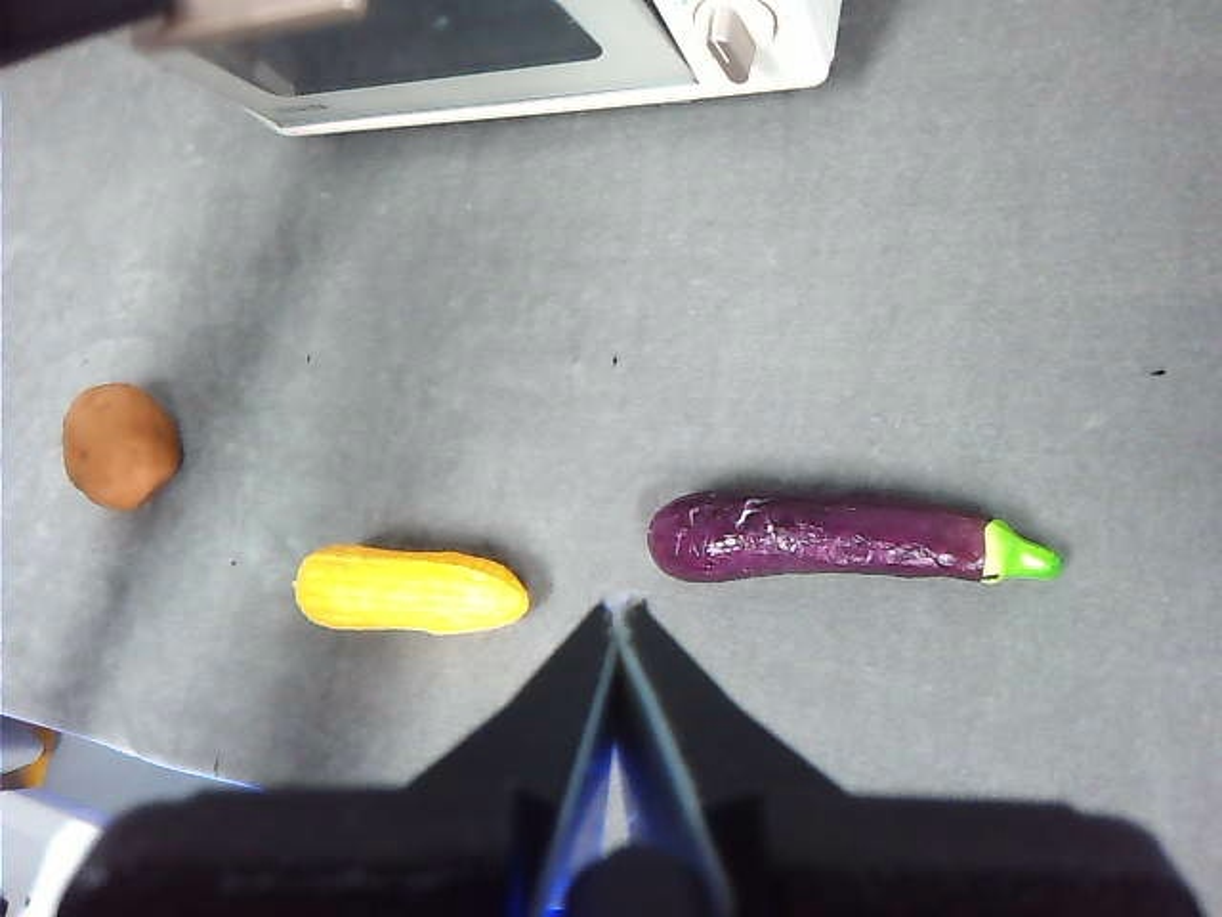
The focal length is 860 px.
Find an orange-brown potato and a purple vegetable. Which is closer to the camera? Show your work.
Orange-brown potato: at (121, 438), depth ≈ 53.2 cm
Purple vegetable: at (707, 535), depth ≈ 37.9 cm
Compare the depths: 37.9 < 53.2
Closer: purple vegetable
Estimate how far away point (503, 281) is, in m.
0.501
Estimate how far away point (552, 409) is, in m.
0.470
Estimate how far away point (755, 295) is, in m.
0.438
